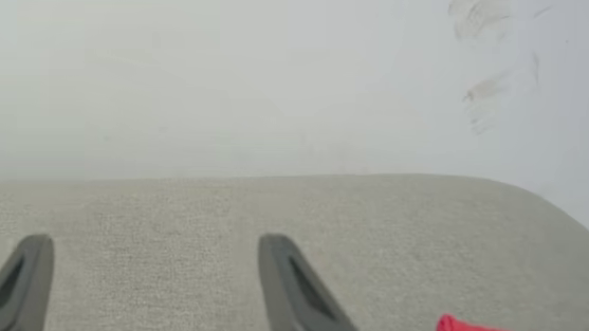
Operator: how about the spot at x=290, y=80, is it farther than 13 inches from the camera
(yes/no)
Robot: Yes
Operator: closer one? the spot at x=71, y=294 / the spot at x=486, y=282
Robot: The spot at x=71, y=294
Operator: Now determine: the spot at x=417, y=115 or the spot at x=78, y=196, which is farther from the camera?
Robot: The spot at x=417, y=115
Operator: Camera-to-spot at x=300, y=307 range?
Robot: 3.5 inches
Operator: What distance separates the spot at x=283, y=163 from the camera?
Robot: 27.0 inches
